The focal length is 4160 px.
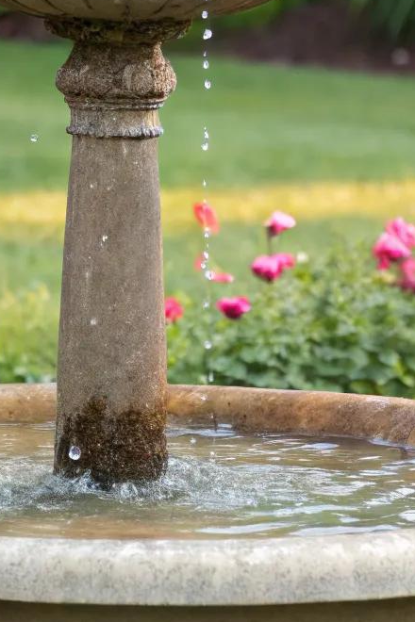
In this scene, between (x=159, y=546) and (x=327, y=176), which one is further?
(x=327, y=176)

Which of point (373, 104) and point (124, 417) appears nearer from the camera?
point (124, 417)

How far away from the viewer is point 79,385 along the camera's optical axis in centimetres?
932

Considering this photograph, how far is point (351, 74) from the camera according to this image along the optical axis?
33.0 m

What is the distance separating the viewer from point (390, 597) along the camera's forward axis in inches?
294

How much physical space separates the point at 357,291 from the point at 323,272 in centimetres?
99

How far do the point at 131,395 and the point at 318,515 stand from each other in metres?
0.58

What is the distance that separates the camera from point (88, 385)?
9305 mm

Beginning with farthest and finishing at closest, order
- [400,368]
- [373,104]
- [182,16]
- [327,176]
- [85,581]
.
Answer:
[373,104] → [327,176] → [400,368] → [182,16] → [85,581]

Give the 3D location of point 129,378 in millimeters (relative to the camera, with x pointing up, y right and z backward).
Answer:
(-151, -174, -9297)

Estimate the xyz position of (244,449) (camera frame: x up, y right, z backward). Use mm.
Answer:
(-343, 93, -10353)

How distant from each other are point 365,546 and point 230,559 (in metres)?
0.28

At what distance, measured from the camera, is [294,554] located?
7335 millimetres

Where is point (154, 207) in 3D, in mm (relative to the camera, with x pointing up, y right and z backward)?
(232, -120, -9348)

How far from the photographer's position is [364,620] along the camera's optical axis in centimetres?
768

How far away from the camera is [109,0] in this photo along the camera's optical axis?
8.57m

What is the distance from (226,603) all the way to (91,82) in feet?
7.09

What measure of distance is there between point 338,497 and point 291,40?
85.8 feet

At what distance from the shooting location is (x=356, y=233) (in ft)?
70.2

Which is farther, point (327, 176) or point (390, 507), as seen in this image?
point (327, 176)

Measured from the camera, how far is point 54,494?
930cm

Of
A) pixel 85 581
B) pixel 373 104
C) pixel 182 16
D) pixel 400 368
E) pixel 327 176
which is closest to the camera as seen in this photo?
pixel 85 581

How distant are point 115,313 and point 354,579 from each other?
1.99 metres
